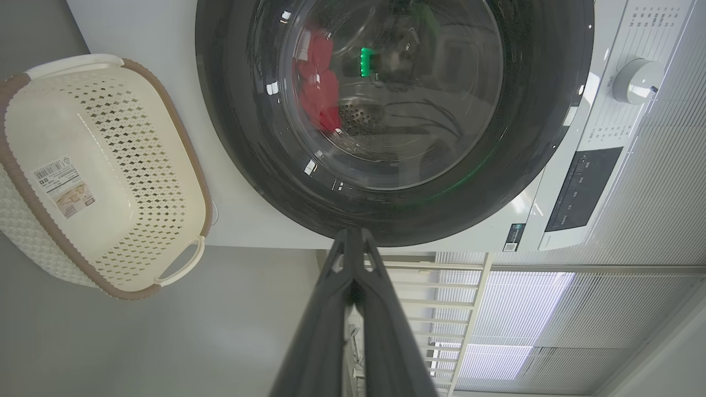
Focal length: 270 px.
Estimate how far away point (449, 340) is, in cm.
200.2
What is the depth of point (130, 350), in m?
0.490
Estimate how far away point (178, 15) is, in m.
0.351
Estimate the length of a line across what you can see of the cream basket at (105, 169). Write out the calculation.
True size ≈ 28.8 cm
Edge pixels: (105, 54), (105, 291)
Size in the image = 291 - 54 = 237 px
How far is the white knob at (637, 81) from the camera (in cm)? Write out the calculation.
True size ≈ 5.6 cm
Edge pixels: (632, 104), (643, 59)
Size in the image = sqrt((643 - 632)^2 + (104 - 59)^2) = 46 px
Depth = focal length * true size / size in the image = 270 * 5.6 / 46 = 32.9 cm
